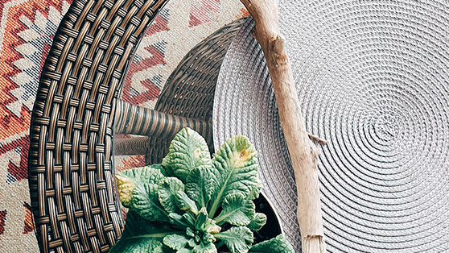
**how far apart the green leafy plant at (193, 223) and the crinkled green leaf at (235, 172)
In mm, please. Return JSON.**
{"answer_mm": 60}

**Estimate the distance between the camera and point (273, 0). In mm, please. Return JSON.**
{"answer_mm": 727}

**Need depth of the crinkled green leaf at (235, 172) from the camera. In mm, please. Return JSON.**
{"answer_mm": 631}

